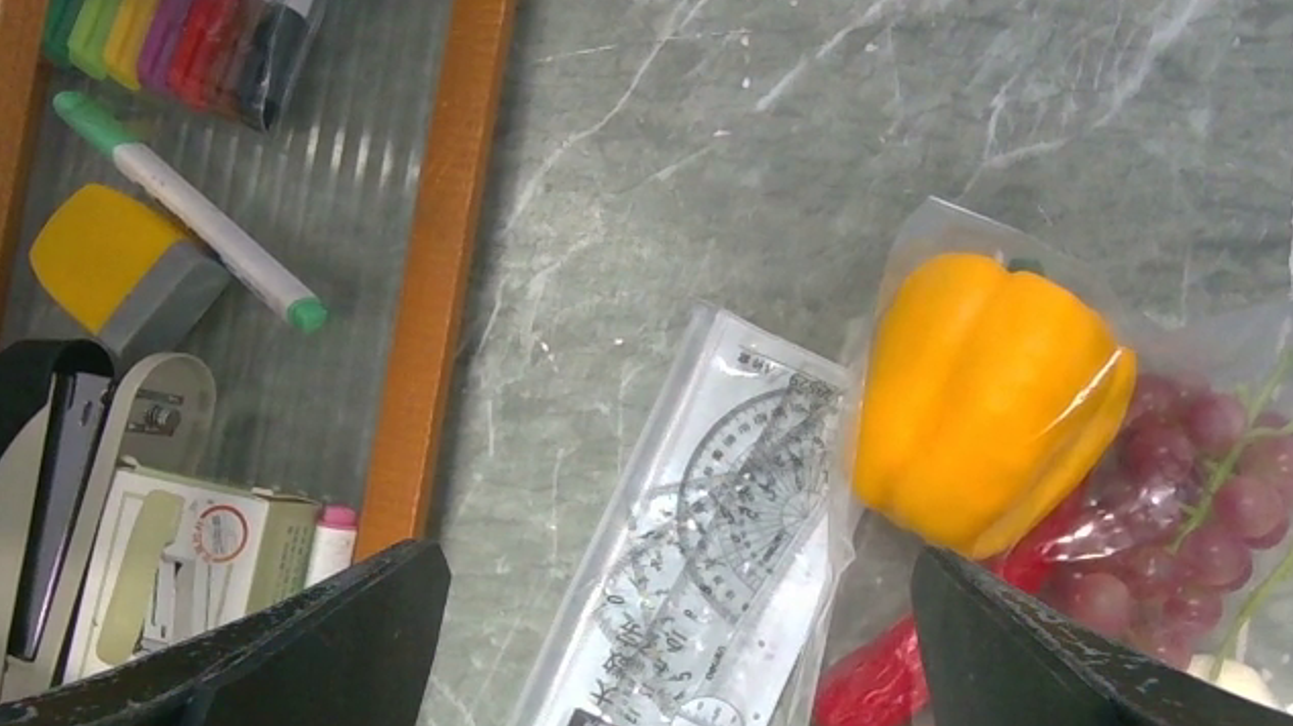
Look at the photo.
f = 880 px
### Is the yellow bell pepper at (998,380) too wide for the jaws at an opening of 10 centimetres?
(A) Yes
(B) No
B

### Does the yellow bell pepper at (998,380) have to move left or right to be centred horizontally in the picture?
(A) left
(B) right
A

